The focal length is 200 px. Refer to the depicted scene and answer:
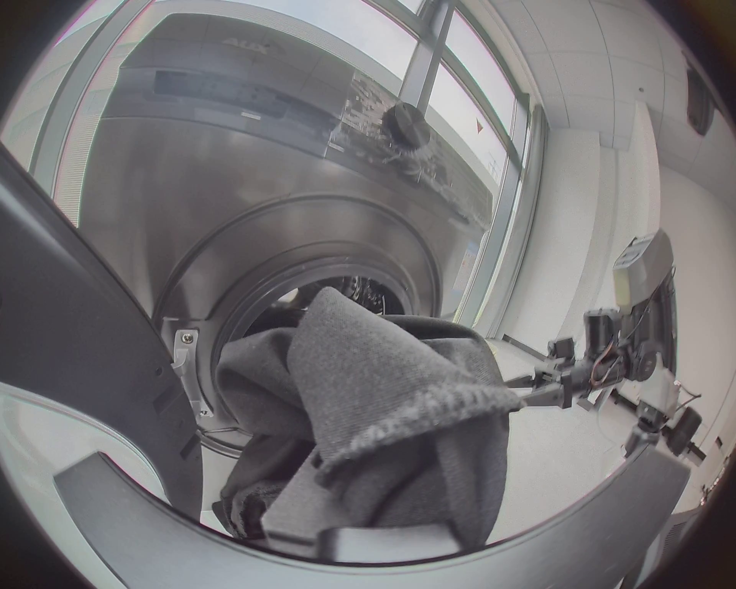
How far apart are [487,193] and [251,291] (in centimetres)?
43.8

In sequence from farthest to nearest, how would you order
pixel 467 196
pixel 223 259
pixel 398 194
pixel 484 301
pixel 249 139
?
pixel 484 301, pixel 467 196, pixel 398 194, pixel 223 259, pixel 249 139

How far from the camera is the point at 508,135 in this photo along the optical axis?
1.335 m

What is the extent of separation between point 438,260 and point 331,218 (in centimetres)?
19.7

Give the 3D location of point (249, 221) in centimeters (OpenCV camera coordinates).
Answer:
(-9.9, -6.1, 14.8)

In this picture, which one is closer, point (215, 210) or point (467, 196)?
point (215, 210)

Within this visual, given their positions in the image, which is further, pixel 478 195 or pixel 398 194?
pixel 478 195

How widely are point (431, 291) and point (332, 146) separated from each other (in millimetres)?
267

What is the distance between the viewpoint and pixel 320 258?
203 mm

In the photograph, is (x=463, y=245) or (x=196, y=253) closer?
(x=196, y=253)

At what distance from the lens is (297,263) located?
0.192 metres

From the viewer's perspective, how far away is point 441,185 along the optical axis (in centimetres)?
24.2

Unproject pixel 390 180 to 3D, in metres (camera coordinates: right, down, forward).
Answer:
(0.026, -0.126, 0.201)

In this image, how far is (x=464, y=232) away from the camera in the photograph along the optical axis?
32.4cm

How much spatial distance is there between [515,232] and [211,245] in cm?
241.1

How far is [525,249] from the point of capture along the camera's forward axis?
1.772 m

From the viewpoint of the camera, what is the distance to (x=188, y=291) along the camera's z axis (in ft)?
0.451

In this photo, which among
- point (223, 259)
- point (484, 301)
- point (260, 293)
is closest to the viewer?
point (223, 259)

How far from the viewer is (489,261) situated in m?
1.808

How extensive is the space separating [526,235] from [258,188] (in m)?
2.465

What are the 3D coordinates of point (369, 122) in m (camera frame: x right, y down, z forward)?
(0.002, -0.168, 0.158)

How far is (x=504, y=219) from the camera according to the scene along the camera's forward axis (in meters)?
1.736

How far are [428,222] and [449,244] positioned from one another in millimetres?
73
